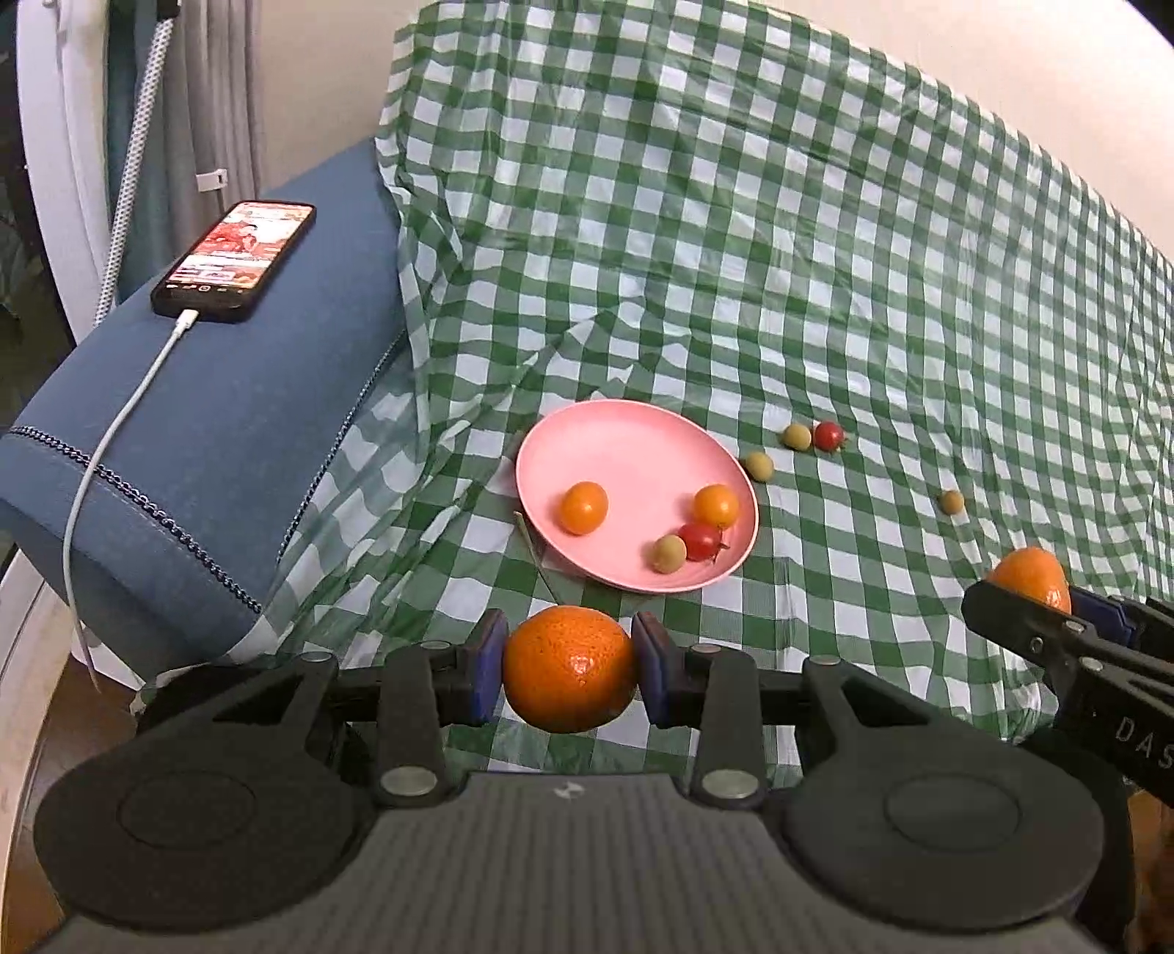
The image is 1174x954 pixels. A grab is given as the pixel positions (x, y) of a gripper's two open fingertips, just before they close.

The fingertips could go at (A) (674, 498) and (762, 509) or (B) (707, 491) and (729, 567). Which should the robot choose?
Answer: A

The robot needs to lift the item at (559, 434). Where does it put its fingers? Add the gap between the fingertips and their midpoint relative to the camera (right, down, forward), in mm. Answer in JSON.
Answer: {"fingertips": [[676, 509], [761, 544]], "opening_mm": 76, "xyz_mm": [118, 30, 426]}

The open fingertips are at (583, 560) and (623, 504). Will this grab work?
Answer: No

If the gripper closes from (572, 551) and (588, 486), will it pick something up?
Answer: Yes

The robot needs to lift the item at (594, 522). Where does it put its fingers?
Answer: [[545, 506], [616, 528]]

